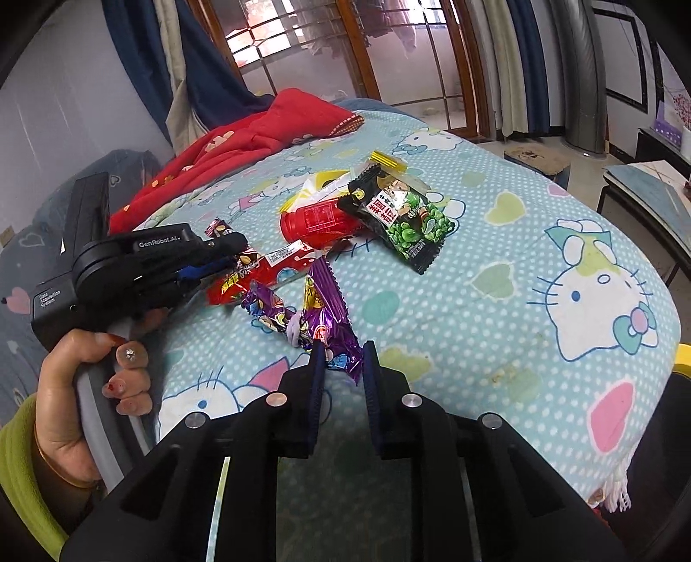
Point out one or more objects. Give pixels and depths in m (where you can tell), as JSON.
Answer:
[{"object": "purple wrapper", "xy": [324, 316], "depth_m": 0.123}, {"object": "bed", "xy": [540, 242], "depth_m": 0.139}, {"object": "black-green pea packet", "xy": [402, 221], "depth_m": 0.166}, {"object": "red wrapper", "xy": [264, 273], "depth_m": 0.174}, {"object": "red jar", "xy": [320, 225], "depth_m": 0.190}, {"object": "low table", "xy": [648, 195]}]

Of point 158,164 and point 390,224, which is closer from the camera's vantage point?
point 390,224

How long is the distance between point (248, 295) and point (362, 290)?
0.220ft

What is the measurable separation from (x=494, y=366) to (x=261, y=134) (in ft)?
1.73

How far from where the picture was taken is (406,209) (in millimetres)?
169

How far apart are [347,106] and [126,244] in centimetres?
128.4

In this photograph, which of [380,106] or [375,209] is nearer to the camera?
[375,209]

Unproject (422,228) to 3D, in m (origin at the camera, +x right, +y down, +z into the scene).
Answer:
(0.052, -0.036, 0.168)

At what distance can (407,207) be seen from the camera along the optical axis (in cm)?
16.9

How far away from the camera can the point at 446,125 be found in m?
1.64

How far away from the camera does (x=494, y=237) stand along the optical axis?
158 mm

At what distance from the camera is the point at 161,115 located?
97.3 centimetres

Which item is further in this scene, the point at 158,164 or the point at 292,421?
the point at 158,164

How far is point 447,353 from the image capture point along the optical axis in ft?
0.38

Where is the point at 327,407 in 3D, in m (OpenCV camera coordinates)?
(-0.007, 0.055, 0.110)

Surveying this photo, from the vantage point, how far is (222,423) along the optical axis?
6.8 cm

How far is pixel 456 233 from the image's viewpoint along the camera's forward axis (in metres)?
0.17

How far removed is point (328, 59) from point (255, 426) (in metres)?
1.87
